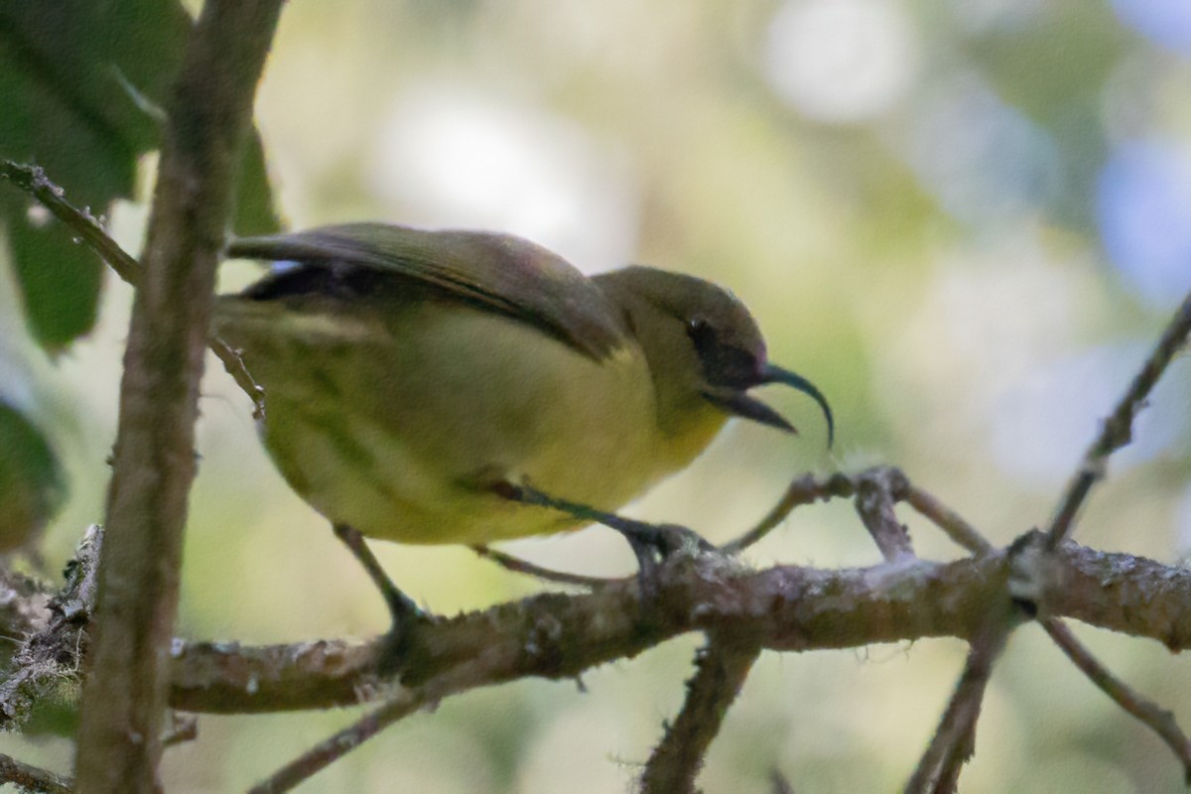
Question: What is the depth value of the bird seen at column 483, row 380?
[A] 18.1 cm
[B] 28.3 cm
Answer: [B] 28.3 cm

